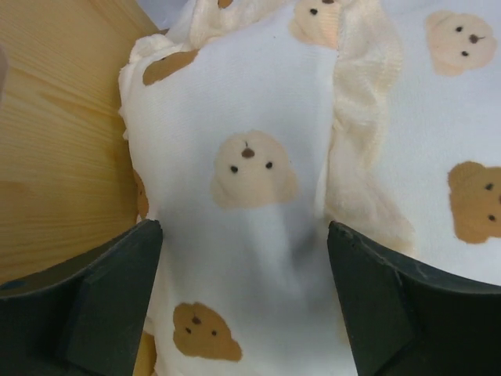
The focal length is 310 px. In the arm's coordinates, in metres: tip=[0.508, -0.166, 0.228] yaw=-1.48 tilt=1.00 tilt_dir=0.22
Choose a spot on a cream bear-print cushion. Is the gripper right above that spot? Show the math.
Cream bear-print cushion: pixel (439, 166)
Spot straight below the gripper: (244, 227)
Offset right in the picture: about 0.095 m
Offset up in the picture: about 0.030 m
Picture right, in the arm's axes = (cos(yaw), sin(yaw)) = (cos(-1.48), sin(-1.48)) = (0.091, -0.996)
Picture up, in the arm's axes = (-sin(yaw), cos(yaw)) = (0.996, 0.091)
Move = offset right * picture right + offset up * picture up = 0.095 * (0.091, -0.996) + 0.030 * (0.996, 0.091) = (0.039, -0.092) m
Goal = tip + move = (0.508, -0.166) + (0.039, -0.092) = (0.547, -0.258) m
Distance to move = sqrt(0.039^2 + (-0.092)^2) = 0.100 m
Lined up (within 0.02 m)? 0.100 >= 0.02, so no
